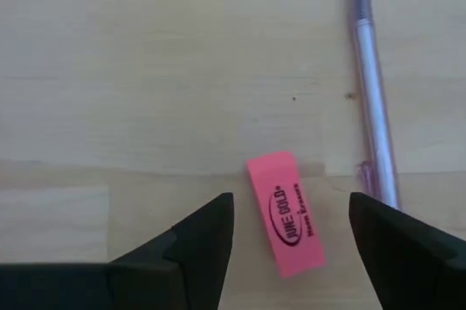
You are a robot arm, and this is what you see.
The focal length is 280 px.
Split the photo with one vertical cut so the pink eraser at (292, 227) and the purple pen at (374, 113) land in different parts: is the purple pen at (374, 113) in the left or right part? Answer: Right.
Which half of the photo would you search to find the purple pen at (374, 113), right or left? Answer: Right.
